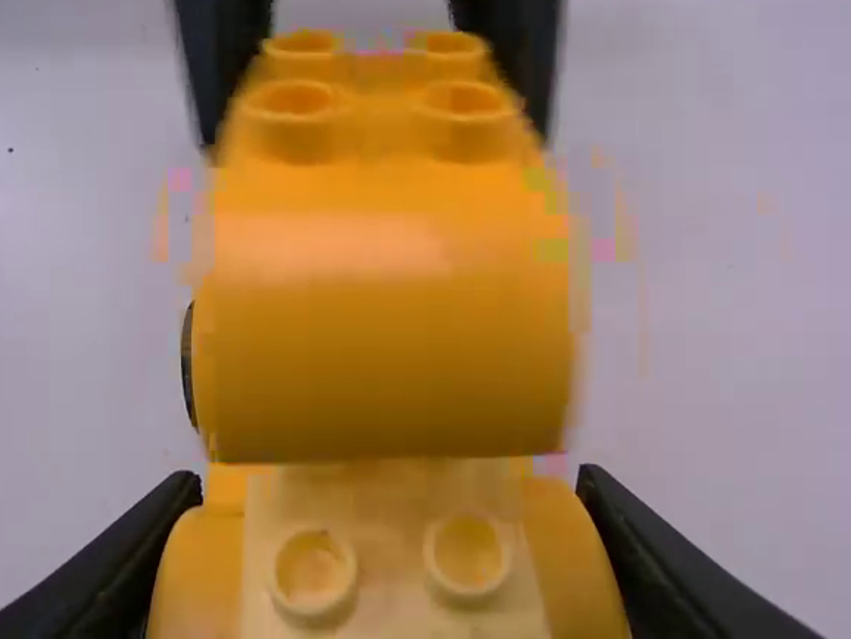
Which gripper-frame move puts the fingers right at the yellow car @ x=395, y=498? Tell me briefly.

0.1 centimetres right, 2.5 centimetres up and 2.3 centimetres back to get there.

